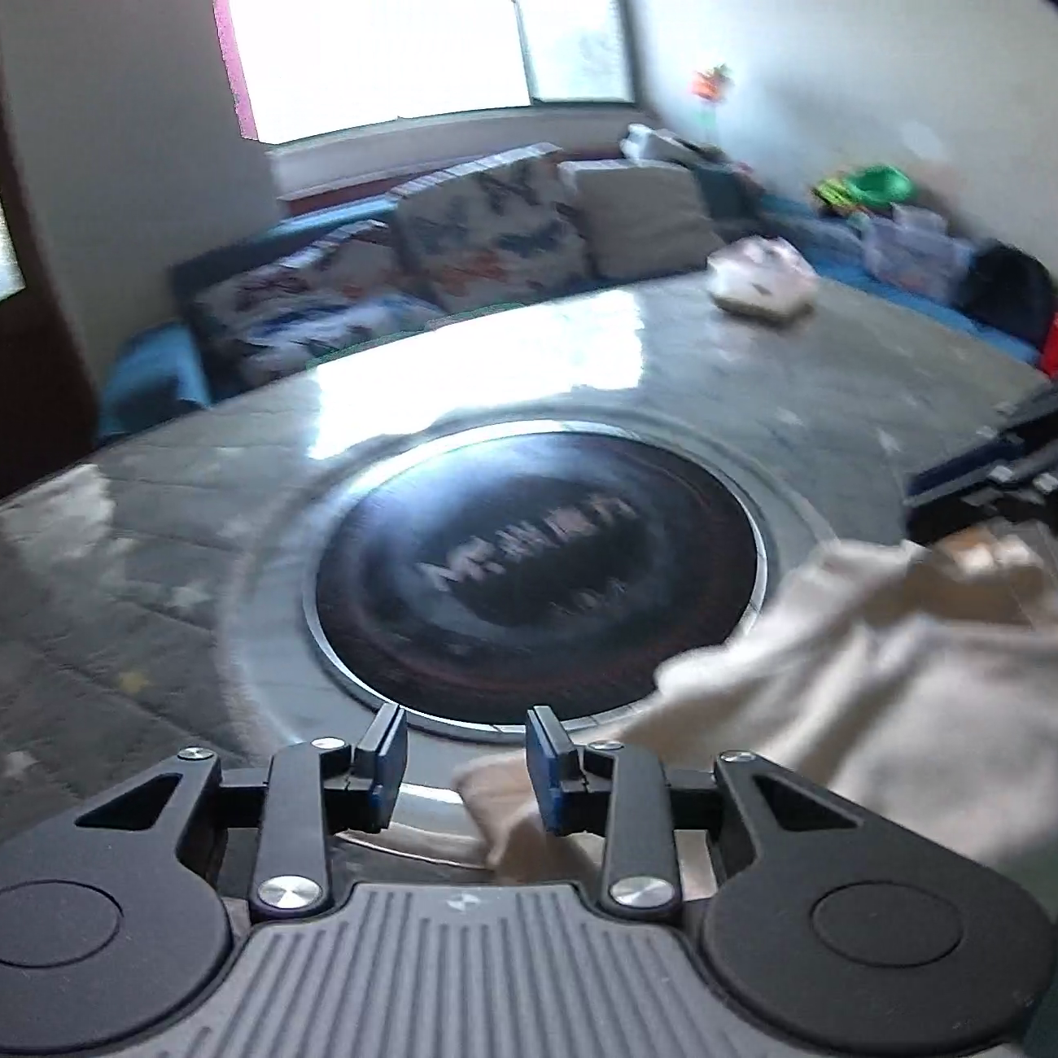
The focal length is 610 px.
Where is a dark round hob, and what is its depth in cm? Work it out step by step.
Location: (535, 561)
Edges: (314, 602), (759, 552)
Span in pixels = sqrt((759 - 314)^2 + (602 - 552)^2) = 448 px
Real span: about 21.6 cm
Distance = focal length * real span / span in pixels = 610 * 21.6 / 448 = 29.4 cm
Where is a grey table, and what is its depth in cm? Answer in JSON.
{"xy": [80, 585], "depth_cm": 33.0}
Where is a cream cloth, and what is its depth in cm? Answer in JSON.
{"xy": [869, 691], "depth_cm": 16.4}
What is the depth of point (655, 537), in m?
0.287
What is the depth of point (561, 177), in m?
1.751
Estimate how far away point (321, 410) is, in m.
0.462
